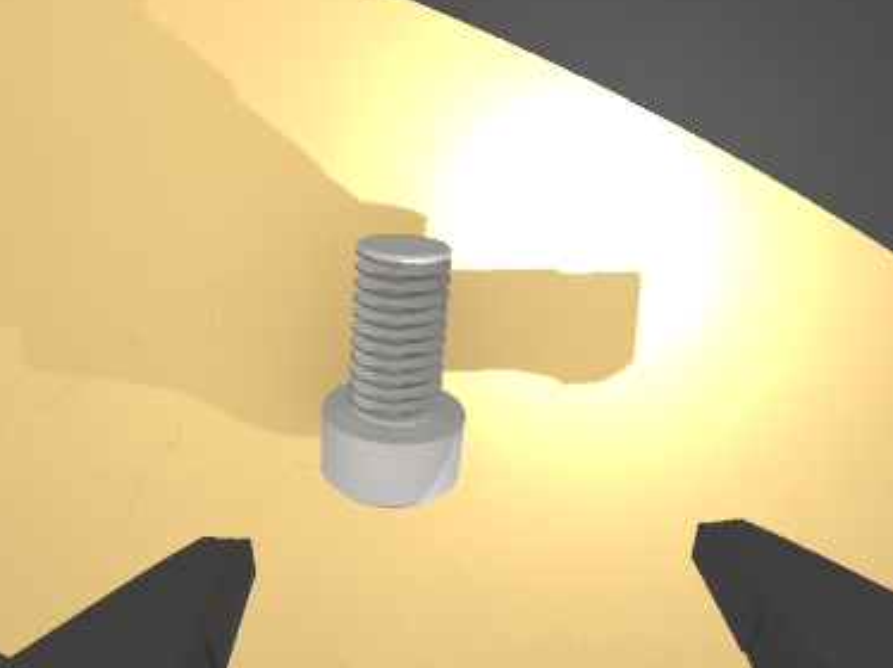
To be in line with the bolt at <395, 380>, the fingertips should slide 0.015m left.
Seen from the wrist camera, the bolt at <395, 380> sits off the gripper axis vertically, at 0.021m up.
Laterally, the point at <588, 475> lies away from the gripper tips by 0.034m right.
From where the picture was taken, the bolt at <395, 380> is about 0.136m away.
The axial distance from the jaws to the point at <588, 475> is 0.055m.
